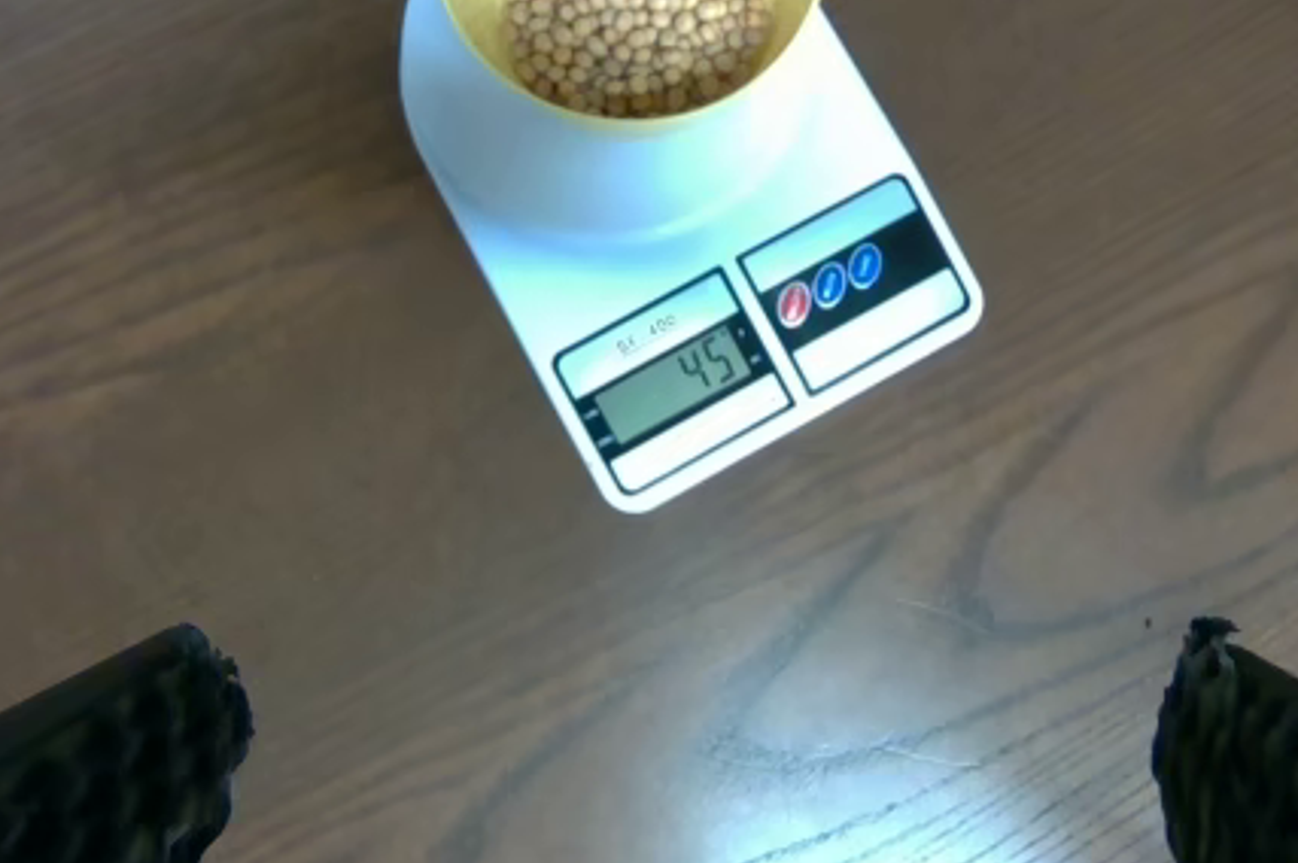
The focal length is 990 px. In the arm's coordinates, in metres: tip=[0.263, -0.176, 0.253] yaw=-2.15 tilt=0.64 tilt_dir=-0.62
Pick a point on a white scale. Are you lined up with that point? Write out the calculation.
White scale: at (706, 329)
Spot straight below the gripper: (685, 579)
Gap right in the image: about 0.006 m
Gap up in the image: about 0.085 m
Image right, in the arm's axes = (cos(yaw), sin(yaw)) = (cos(-2.15), sin(-2.15)) = (-0.547, -0.837)
Image up, in the arm's axes = (-sin(yaw), cos(yaw)) = (0.837, -0.547)
Move = gap right * image right + gap up * image up = 0.006 * (-0.547, -0.837) + 0.085 * (0.837, -0.547) = (0.068, -0.052) m
Target = tip + move = (0.263, -0.176) + (0.068, -0.052) = (0.331, -0.228) m
Distance to move = sqrt(0.068^2 + (-0.052)^2) = 0.086 m
Lined up (within 0.02 m)? 0.086 >= 0.02, so no
